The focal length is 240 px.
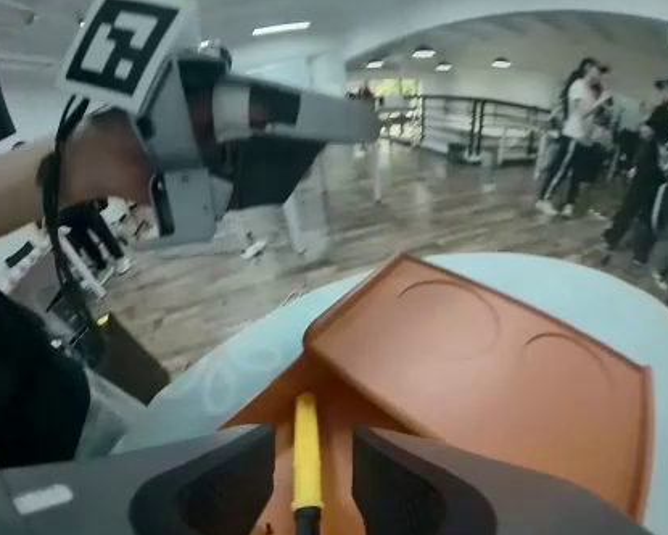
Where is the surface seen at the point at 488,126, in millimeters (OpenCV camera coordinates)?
(2276, -2158, 3163)

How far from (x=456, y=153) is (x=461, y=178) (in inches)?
32.56

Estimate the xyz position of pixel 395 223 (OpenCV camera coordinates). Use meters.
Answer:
(0.501, -0.370, 2.002)

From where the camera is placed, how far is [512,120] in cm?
291.0

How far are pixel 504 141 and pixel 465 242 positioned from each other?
263.9cm

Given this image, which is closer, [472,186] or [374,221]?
[374,221]

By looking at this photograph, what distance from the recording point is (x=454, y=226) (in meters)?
1.875

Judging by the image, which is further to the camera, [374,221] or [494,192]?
[494,192]

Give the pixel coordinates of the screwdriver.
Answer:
(305,468)

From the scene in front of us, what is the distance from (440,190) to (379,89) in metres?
2.757

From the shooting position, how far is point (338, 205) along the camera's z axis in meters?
2.424

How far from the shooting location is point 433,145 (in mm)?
3935

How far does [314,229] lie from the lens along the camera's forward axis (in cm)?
207.1

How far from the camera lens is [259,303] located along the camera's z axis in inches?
56.09

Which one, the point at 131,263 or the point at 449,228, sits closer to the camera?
the point at 449,228

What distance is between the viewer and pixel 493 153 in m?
3.163

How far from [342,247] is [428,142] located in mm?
3496

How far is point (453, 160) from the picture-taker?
11.144 ft
